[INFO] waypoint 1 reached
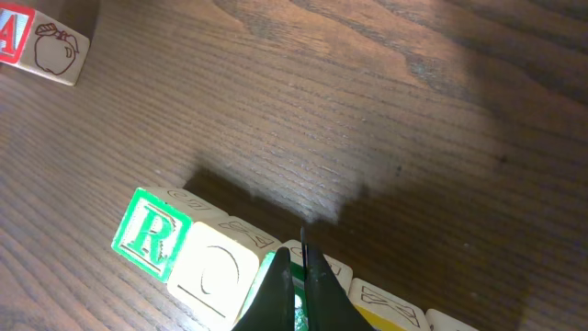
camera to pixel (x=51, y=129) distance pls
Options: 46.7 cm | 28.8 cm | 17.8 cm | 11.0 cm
17.8 cm
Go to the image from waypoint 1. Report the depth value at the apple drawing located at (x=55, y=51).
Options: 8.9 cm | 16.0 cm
16.0 cm
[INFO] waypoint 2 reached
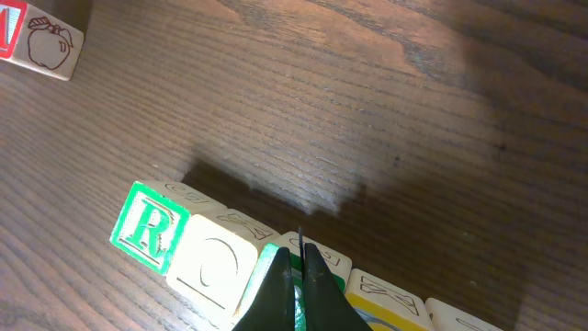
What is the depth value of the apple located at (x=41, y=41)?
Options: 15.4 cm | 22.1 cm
15.4 cm
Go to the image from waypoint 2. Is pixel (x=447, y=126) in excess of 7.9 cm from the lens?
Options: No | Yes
Yes
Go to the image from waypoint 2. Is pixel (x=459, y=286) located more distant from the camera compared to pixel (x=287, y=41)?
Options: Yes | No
No
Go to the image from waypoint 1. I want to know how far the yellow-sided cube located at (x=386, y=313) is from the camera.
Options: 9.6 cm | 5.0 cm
9.6 cm
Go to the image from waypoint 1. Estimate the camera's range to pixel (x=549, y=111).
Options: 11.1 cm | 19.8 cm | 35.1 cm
11.1 cm
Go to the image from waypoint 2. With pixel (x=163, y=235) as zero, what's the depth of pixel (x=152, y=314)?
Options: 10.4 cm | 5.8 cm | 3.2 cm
3.2 cm
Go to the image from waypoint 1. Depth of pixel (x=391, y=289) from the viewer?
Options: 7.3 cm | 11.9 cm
11.9 cm
